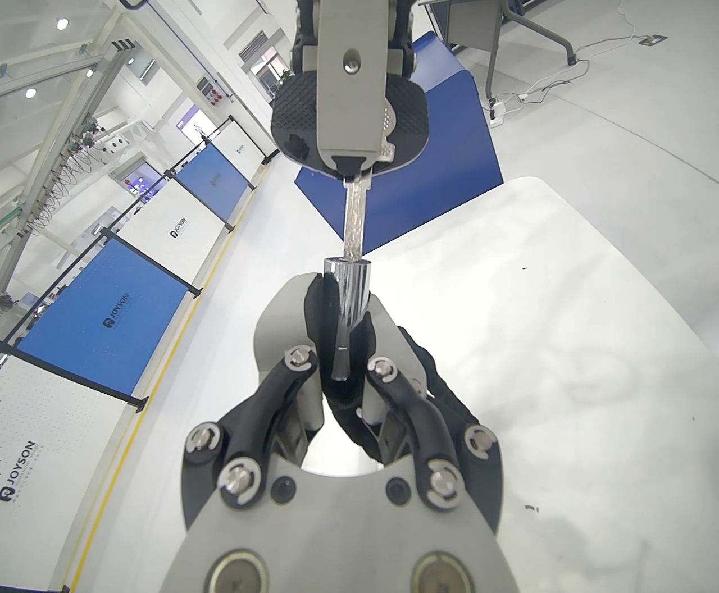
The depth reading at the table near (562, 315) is 33.1 cm.
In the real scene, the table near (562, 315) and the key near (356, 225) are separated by 35.7 cm, point to point.
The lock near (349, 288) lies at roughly 10.3 cm from the camera.
